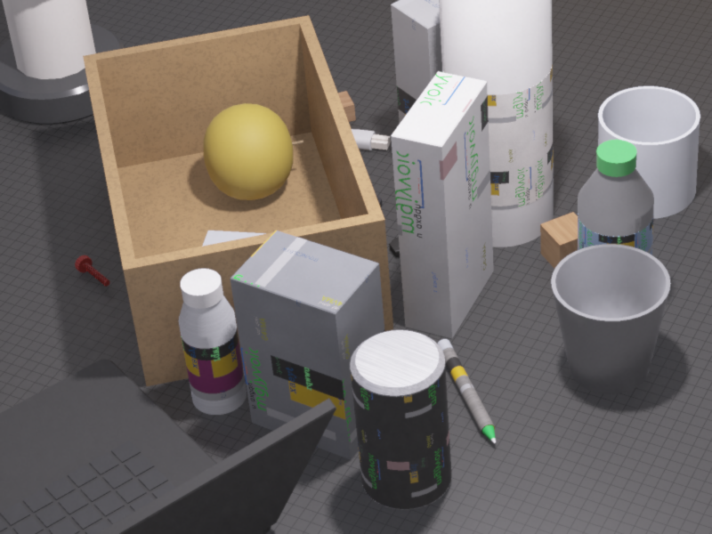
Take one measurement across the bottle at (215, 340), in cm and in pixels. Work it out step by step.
Actual span ≈ 4.1 cm
Endpoints: (183, 346), (238, 337)
Apparent span = √((238 - 183)² + (346 - 337)²) = 56 px
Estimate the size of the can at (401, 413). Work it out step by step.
Actual span ≈ 13.3 cm
Endpoints: (394, 330), (410, 509)
Apparent span = √((410 - 394)² + (509 - 330)²) = 180 px
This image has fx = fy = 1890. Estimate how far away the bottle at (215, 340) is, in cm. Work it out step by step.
Depth = focal length × actual span / apparent span = 1890 × 4.1 / 56 = 138.4 cm
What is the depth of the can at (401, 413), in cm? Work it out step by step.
Depth = focal length × actual span / apparent span = 1890 × 13.3 / 180 = 139.7 cm
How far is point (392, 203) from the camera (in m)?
1.636
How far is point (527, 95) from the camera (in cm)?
148.8
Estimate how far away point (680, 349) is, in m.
1.469
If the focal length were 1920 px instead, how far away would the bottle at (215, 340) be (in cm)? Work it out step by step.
Depth = focal length × actual span / apparent span = 1920 × 4.1 / 56 = 140.6 cm
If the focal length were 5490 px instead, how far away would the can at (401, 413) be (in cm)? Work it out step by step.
Depth = focal length × actual span / apparent span = 5490 × 13.3 / 180 = 405.6 cm
